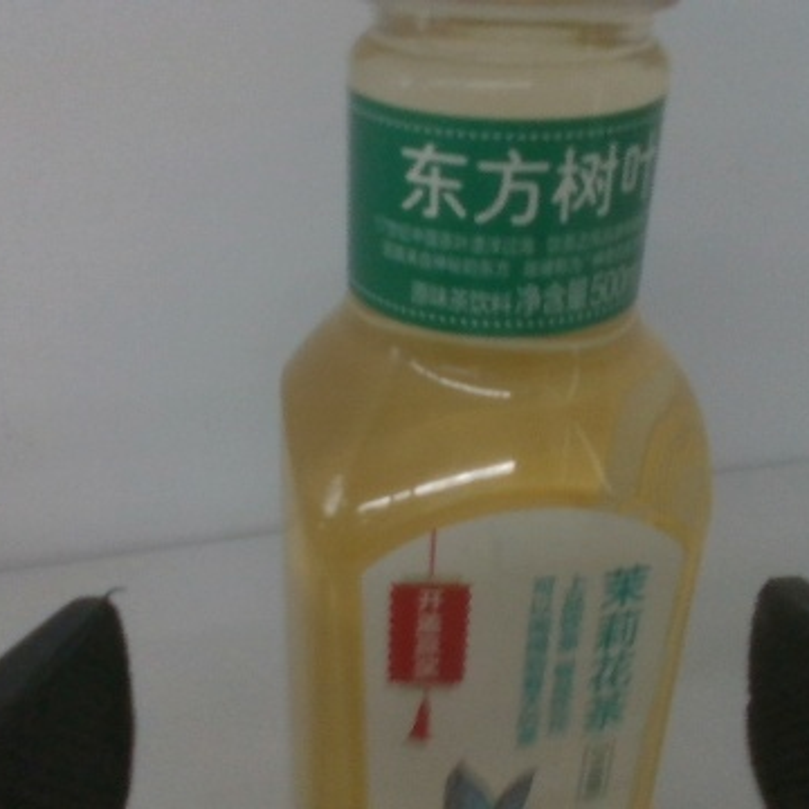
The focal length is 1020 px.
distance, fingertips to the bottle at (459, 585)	2 centimeters
